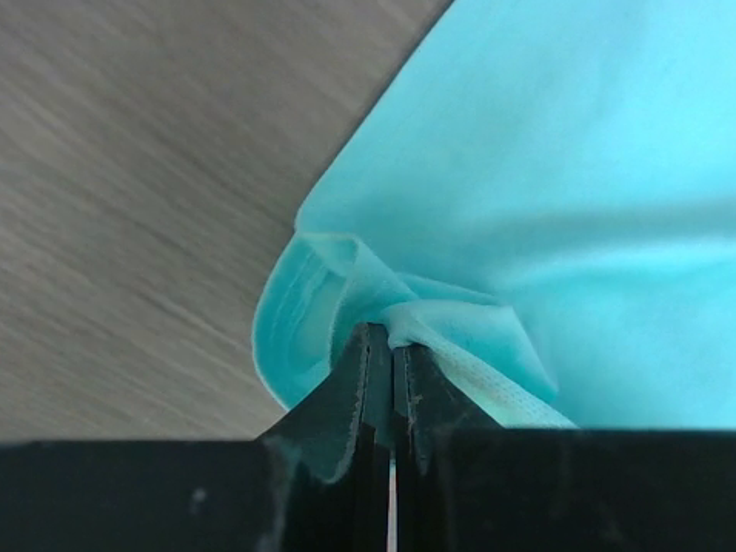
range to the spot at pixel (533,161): 8 inches
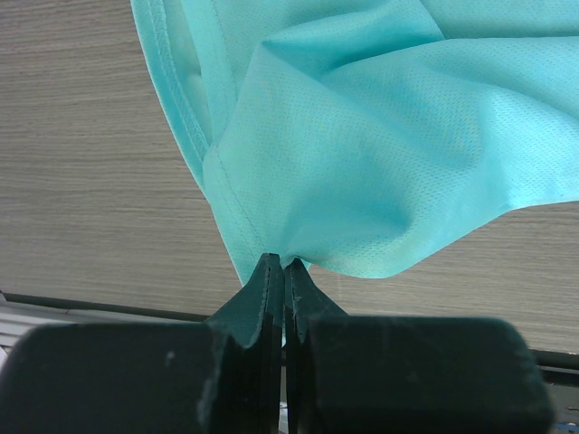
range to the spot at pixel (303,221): 6 inches
